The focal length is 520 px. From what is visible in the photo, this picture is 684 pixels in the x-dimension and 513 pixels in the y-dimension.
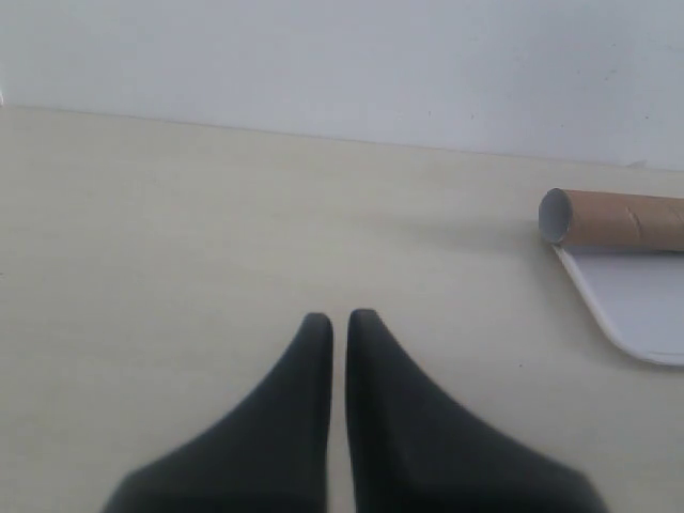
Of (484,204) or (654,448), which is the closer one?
(654,448)

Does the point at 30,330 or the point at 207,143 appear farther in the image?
the point at 207,143

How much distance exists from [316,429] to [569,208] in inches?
17.29

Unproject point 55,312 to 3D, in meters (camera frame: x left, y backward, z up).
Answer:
(0.200, -0.374, -0.056)

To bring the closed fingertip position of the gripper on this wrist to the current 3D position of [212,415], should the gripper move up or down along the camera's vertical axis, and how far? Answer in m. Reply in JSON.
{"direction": "down", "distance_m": 0.076}

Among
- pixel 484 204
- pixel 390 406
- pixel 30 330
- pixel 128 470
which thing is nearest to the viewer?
pixel 390 406

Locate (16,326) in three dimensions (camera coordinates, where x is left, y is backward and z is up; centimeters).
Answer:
(21.9, -36.0, -6.4)

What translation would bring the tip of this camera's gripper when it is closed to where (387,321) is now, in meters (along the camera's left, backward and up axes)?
(-0.034, -0.274, -0.034)

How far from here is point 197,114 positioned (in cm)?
67.1

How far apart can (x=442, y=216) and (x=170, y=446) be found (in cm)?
33.9

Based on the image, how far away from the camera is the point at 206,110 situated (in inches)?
26.24

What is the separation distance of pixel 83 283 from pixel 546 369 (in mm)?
344

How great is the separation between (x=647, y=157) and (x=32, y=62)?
76.8 cm

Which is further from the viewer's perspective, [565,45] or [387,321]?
[565,45]

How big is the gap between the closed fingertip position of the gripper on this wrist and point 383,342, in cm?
2.2

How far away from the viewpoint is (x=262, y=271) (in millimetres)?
432

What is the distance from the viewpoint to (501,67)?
2.021ft

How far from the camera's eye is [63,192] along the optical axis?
511mm

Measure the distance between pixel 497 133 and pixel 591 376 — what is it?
0.374 m

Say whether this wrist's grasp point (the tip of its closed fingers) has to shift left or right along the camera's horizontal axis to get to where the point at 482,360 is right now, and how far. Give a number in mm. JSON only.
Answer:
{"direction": "right", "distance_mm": 98}

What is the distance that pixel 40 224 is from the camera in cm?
46.3

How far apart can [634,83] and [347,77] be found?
1.096ft

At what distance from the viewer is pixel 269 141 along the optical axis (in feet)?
2.153

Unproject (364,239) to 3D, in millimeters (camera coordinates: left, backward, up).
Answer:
(-23, -485, -7)

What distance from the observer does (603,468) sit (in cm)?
30.4

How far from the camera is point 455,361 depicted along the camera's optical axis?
365 millimetres

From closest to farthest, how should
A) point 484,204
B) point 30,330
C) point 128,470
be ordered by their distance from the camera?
point 128,470, point 30,330, point 484,204
